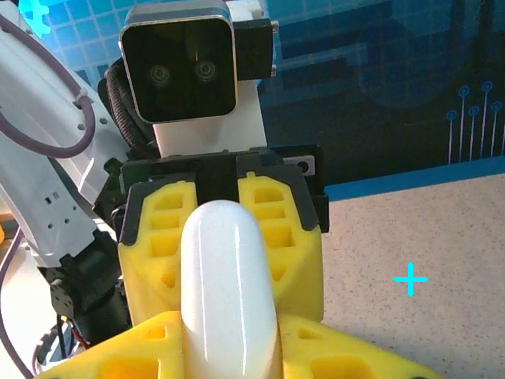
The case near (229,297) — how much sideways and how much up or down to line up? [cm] 0.1 to the left, then 1.6 up
